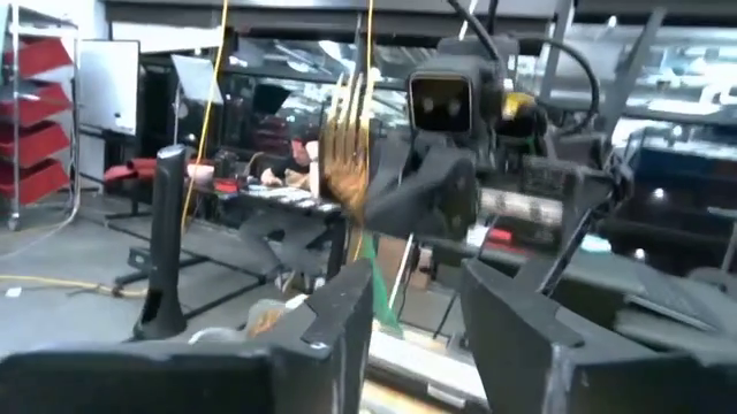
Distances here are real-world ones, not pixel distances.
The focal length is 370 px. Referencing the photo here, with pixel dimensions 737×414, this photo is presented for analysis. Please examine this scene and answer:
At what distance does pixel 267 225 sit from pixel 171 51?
2118 mm

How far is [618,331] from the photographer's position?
0.689 m

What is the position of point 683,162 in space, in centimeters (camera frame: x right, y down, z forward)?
(232.7, -36.0, 275.4)

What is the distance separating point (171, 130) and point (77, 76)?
925 mm

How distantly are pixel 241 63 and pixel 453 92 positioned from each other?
400.8 centimetres

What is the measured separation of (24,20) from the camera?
3.141 metres

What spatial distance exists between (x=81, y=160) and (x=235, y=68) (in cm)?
179.7

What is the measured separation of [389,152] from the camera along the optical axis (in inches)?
10.08

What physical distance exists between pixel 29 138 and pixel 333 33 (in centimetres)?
285.5

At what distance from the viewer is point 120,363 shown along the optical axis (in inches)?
1.36

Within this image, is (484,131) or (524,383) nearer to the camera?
(524,383)

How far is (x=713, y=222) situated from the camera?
2698mm

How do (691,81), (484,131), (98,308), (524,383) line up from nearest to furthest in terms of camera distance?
(524,383) < (484,131) < (98,308) < (691,81)

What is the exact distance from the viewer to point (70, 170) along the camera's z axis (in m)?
3.612

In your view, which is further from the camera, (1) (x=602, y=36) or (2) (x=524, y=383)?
(1) (x=602, y=36)

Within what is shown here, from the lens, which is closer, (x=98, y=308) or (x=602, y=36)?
(x=98, y=308)

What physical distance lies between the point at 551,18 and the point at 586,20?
292mm

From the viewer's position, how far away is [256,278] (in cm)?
304.7

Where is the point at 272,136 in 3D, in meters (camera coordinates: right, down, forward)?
(-0.993, -0.743, 3.710)

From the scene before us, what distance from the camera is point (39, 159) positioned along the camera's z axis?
3359 mm

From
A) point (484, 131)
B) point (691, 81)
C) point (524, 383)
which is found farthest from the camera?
point (691, 81)

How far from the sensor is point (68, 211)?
144.81 inches

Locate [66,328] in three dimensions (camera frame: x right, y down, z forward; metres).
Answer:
(-1.672, 0.643, 2.015)
